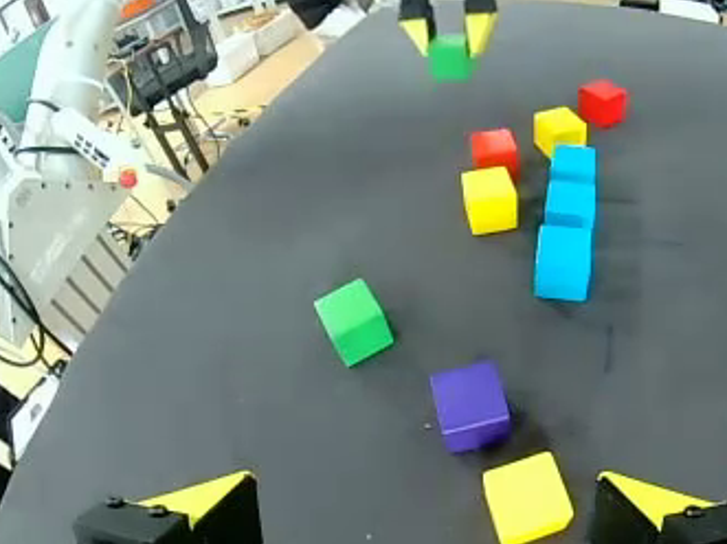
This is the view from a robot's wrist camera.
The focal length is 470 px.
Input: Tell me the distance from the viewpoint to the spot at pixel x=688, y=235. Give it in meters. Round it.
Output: about 0.25 meters
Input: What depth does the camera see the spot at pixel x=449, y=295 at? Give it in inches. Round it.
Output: about 11 inches
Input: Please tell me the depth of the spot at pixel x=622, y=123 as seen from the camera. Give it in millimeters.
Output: about 347 millimeters
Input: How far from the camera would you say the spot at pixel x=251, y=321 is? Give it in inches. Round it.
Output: about 12 inches
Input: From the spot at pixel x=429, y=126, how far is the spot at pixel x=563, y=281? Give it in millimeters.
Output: about 223 millimeters
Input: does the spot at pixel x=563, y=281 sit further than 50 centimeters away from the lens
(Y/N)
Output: N
